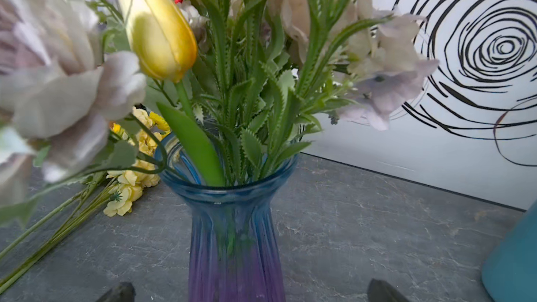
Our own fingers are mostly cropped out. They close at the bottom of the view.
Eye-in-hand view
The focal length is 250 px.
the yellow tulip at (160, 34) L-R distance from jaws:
left: 4.4 cm
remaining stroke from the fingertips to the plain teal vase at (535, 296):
10.7 cm
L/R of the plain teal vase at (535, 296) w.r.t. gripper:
right
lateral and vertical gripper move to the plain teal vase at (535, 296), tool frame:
right: 29.6 cm; down: 15.2 cm
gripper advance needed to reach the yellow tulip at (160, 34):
6.4 cm
